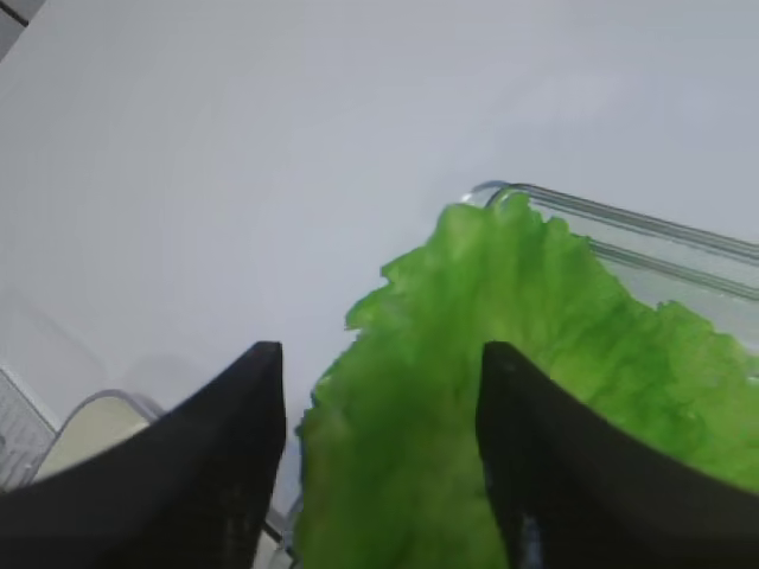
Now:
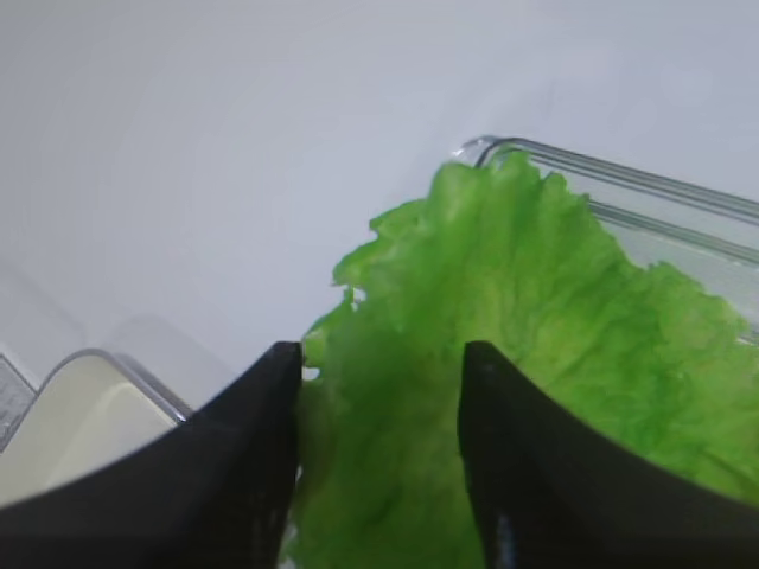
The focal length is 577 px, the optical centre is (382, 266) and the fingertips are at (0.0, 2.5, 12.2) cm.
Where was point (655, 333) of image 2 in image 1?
[665, 372]
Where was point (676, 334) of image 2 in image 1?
[686, 372]
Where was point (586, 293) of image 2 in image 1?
[595, 332]
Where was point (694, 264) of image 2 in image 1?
[702, 304]
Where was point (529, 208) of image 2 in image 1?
[533, 249]
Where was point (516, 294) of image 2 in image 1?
[525, 333]
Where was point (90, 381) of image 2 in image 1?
[109, 421]
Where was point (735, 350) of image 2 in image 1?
[747, 388]
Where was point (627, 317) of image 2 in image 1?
[637, 355]
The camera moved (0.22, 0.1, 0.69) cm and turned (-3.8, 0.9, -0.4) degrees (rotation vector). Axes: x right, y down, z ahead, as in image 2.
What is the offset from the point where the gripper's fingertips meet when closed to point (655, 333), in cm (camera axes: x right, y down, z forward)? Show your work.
Match in image 1: (665, 372)
Lens distortion: small
Corrected for the turn = (665, 372) rotated by (3.8, -0.9, 0.4) degrees = (651, 334)
Parallax in x = 651 - 655 = -4 px, too small to triangulate
Estimated depth ≈ 15.6 cm
Right of the camera = (x - centre x) × depth / focal length = (655 - 382) × 15.6 / 577 = 7.4 cm
Down from the camera = (y - centre y) × depth / focal length = (333 - 266) × 15.6 / 577 = 1.8 cm
Offset = (right, down, depth) - fingertips = (7.4, 1.8, 15.6) - (0.0, 2.5, 12.2) = (7.4, -0.7, 3.4) cm
Between the fingers? no
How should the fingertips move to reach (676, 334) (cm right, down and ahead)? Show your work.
Match in image 1: (686, 372)
Lens distortion: small
Corrected for the turn = (686, 372) rotated by (3.8, -0.9, 0.4) degrees = (671, 334)
Parallax in x = 671 - 676 = -5 px, too small to triangulate
Estimated depth ≈ 15.6 cm
Right of the camera = (x - centre x) × depth / focal length = (676 - 382) × 15.6 / 577 = 7.9 cm
Down from the camera = (y - centre y) × depth / focal length = (334 - 266) × 15.6 / 577 = 1.8 cm
Offset = (right, down, depth) - fingertips = (7.9, 1.8, 15.6) - (0.0, 2.5, 12.2) = (7.9, -0.7, 3.4) cm
Between the fingers? no
